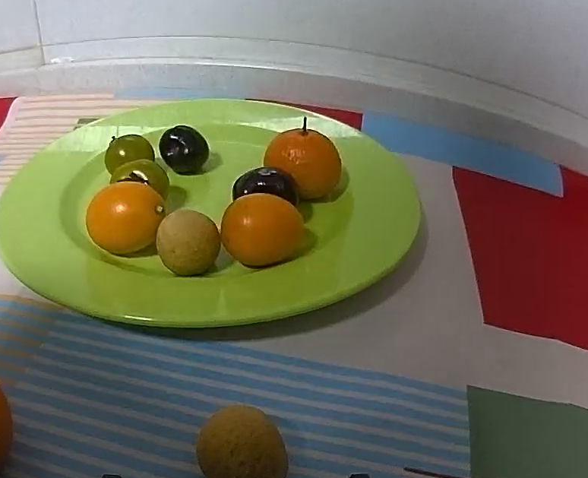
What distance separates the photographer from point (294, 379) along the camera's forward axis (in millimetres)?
163

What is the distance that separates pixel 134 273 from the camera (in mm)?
185

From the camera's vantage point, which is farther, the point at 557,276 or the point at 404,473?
the point at 557,276

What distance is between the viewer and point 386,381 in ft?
0.544

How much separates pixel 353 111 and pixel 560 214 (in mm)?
163

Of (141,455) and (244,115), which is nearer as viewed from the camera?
(141,455)

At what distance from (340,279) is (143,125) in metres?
0.191

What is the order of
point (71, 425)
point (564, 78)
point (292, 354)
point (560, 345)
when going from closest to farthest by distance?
1. point (71, 425)
2. point (292, 354)
3. point (560, 345)
4. point (564, 78)

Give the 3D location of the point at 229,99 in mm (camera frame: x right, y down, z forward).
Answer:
(-43, -102, 327)

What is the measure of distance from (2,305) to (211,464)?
0.129m

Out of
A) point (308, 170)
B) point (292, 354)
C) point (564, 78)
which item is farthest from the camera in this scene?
point (564, 78)

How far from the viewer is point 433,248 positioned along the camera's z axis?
23.9 centimetres

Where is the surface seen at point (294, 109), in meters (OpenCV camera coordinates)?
(0.002, -0.091, 0.319)

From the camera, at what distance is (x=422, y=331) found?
0.189m

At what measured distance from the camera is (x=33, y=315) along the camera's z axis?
17.5 centimetres

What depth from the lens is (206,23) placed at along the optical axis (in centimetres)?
33.5

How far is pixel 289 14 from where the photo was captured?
0.324 metres

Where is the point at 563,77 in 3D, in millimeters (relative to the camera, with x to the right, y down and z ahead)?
(208, -138, 307)

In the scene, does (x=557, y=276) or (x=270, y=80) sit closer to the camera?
(x=557, y=276)

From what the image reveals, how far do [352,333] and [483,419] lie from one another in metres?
0.063

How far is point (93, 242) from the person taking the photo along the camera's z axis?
0.681ft

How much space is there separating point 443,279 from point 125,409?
6.13 inches

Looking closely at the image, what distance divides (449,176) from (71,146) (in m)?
0.245
